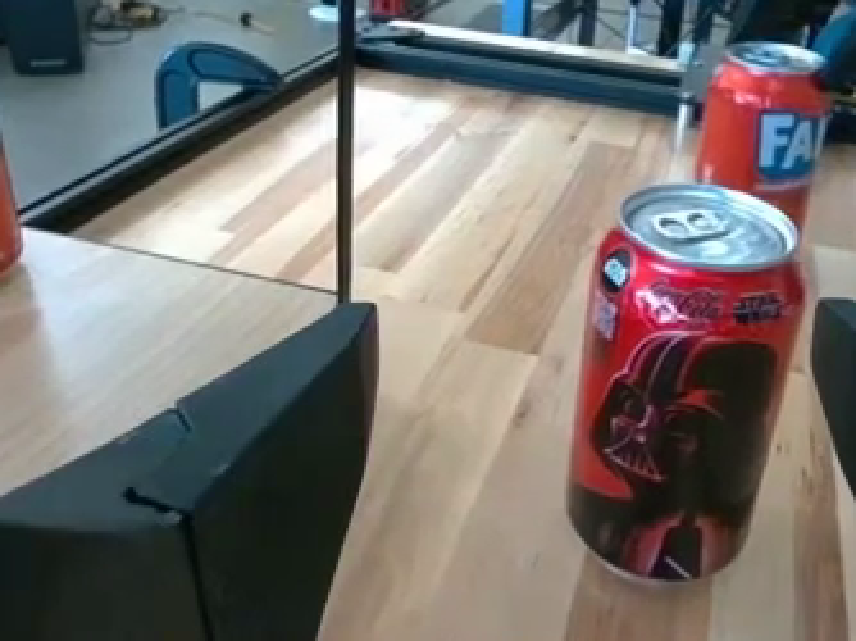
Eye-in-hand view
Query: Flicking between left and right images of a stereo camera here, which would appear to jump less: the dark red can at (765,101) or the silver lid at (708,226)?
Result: The dark red can
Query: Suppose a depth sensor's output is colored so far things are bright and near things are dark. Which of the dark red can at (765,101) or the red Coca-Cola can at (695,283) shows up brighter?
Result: The dark red can
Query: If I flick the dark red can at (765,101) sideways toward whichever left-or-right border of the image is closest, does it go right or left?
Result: Right
